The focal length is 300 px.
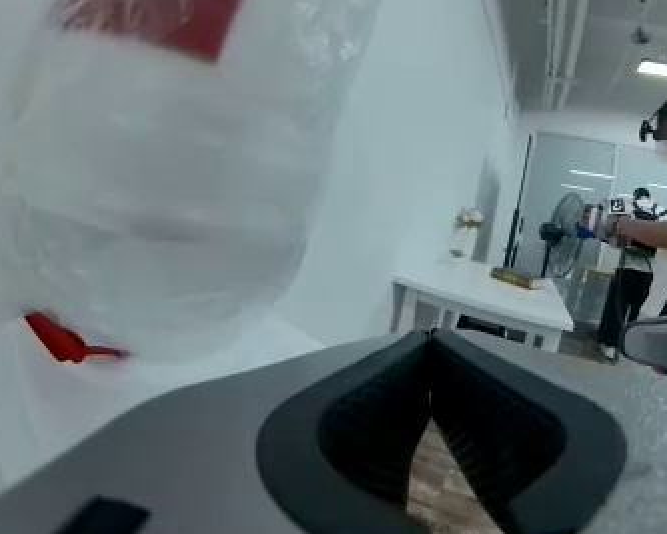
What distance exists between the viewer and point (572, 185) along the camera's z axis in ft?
10.259

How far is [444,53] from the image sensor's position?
89.8 centimetres

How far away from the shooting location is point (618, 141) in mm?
2618

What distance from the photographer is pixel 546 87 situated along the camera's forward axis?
253.4cm

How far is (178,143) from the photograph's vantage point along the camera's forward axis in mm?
162

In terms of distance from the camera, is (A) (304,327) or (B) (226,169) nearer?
(B) (226,169)

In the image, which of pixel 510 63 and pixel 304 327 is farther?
pixel 510 63

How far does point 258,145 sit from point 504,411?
19.7 cm

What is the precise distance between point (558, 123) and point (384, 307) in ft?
13.272

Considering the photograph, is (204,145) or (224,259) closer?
(204,145)

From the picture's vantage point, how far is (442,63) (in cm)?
91.0

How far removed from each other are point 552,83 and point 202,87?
3866 mm

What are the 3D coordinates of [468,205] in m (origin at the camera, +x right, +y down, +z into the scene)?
(0.850, -0.373, 1.772)

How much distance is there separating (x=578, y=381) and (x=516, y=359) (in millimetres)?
22

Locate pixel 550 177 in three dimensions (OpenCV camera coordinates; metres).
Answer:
(2.934, -1.118, 3.289)

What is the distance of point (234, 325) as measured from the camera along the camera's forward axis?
0.274m

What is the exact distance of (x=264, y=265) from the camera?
10.18 inches

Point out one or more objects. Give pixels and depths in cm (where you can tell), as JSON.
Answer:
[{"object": "wrapped bottle", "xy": [196, 103], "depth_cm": 15.5}, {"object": "red tap", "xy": [62, 339]}]
